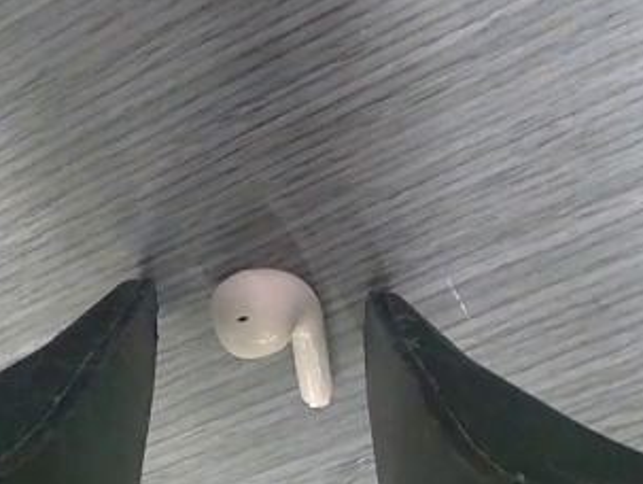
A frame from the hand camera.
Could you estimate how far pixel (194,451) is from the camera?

around 16.7 cm

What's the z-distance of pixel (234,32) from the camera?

around 13.0 cm

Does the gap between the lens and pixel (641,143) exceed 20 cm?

no

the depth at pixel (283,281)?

around 14.7 cm

